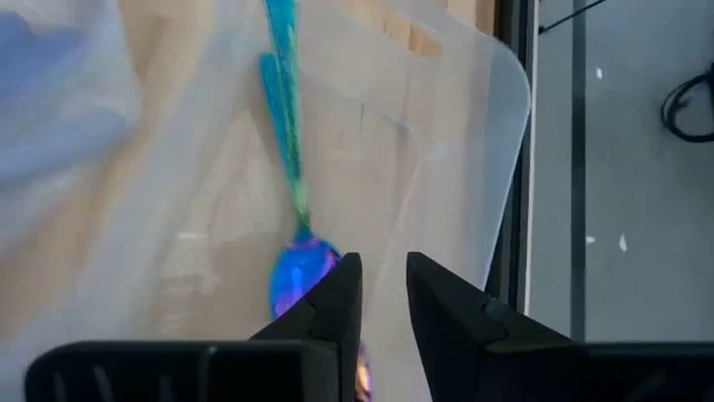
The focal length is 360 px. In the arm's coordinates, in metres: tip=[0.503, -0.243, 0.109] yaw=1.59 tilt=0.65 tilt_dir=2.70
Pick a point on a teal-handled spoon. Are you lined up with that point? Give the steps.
Teal-handled spoon: pixel (304, 262)
Spot straight below the gripper: (313, 272)
Gap right in the image ≈ -0.011 m
Gap up in the image ≈ 0.004 m
Image right, in the arm's axes = (cos(yaw), sin(yaw)) = (cos(1.59), sin(1.59)) = (-0.019, 1.000)
Image up, in the arm's axes = (-sin(yaw), cos(yaw)) = (-1.000, -0.019)
Move = gap right × image right + gap up × image up = -0.011 × (-0.019, 1.000) + 0.004 × (-1.000, -0.019) = (-0.004, -0.011) m
New position = tip + move = (0.503, -0.243) + (-0.004, -0.011) = (0.499, -0.254) m
Length of the move = √((-0.004)² + (-0.011)²) = 0.012 m
Lined up (within 0.02 m)? 0.012 < 0.02, so yes
